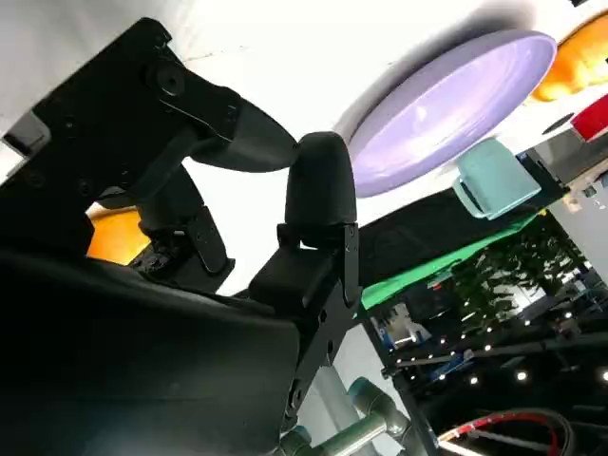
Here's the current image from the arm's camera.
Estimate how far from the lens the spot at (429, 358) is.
around 516.2 centimeters
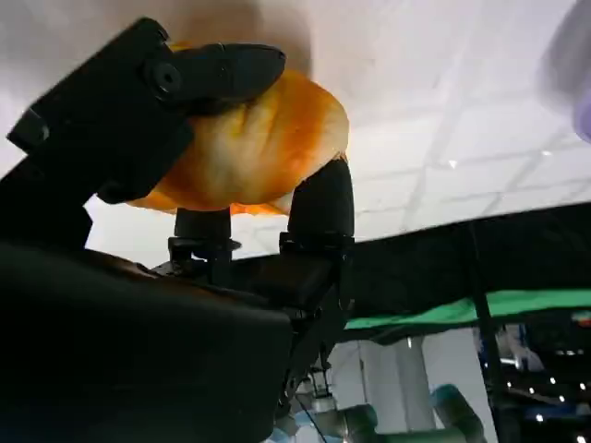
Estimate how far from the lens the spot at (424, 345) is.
around 135.1 centimeters
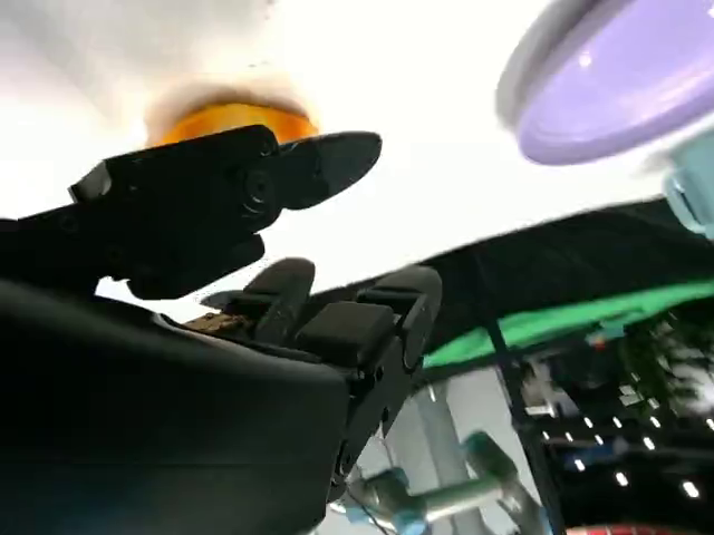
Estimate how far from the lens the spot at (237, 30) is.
around 18.9 centimeters
